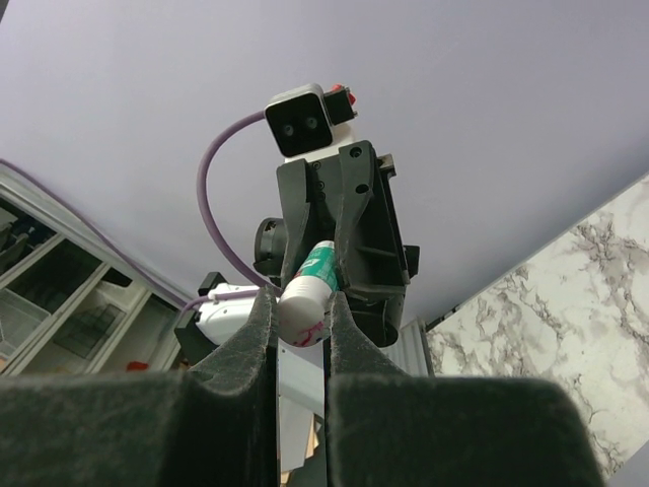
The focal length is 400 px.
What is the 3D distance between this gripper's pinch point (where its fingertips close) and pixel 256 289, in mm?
326

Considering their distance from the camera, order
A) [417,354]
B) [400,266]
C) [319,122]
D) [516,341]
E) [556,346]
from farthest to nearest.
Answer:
[417,354]
[516,341]
[556,346]
[319,122]
[400,266]

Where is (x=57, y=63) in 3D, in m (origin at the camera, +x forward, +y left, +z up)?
(0.629, 0.434, 0.293)

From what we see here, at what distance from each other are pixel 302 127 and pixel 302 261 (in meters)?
0.122

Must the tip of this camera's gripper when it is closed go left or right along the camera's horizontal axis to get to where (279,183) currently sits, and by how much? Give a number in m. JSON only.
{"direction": "left", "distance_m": 0.025}

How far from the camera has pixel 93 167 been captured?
723 mm

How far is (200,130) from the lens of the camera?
26.61 inches

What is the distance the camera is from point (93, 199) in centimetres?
75.7

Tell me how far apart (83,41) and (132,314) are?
229.8 centimetres

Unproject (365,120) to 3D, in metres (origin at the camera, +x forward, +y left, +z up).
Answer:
(0.660, -0.063, 0.209)

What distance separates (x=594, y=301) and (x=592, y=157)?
0.260 metres

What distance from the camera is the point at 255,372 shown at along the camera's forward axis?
0.244 feet

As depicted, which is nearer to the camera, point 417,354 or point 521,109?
point 521,109

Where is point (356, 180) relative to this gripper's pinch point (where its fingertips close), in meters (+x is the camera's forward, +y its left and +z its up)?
(0.088, -0.023, 0.059)

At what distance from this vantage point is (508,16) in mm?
573

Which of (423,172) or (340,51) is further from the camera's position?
(423,172)

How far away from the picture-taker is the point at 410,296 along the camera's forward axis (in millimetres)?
848

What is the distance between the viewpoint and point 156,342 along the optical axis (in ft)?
9.219

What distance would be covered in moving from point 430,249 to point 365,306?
47.1 cm

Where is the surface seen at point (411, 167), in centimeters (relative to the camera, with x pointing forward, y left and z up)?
(69.7, -14.7, 13.8)

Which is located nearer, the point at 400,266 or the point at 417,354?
the point at 400,266

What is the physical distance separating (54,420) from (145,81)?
2.362ft

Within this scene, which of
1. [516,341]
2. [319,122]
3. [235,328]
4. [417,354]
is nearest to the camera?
[319,122]

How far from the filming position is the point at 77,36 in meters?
0.607

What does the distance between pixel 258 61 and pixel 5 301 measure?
2154 millimetres

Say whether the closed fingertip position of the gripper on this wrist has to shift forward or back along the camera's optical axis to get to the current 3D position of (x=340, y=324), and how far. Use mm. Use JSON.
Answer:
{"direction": "back", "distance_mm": 43}

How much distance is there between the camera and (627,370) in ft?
1.571
